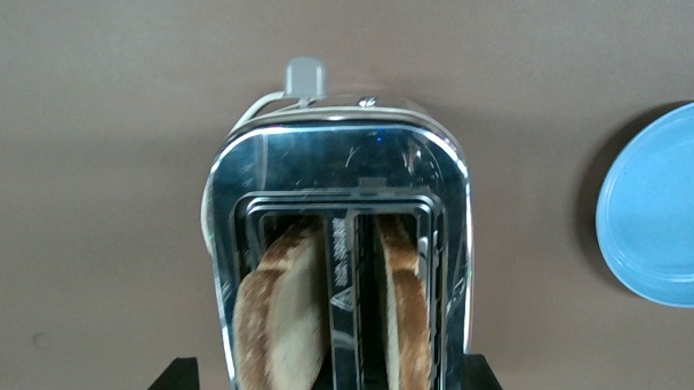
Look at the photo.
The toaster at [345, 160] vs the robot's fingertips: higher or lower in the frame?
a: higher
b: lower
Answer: a: higher
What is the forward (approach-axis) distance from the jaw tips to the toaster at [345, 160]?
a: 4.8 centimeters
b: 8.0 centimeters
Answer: b: 8.0 centimeters
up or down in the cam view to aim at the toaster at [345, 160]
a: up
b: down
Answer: a: up
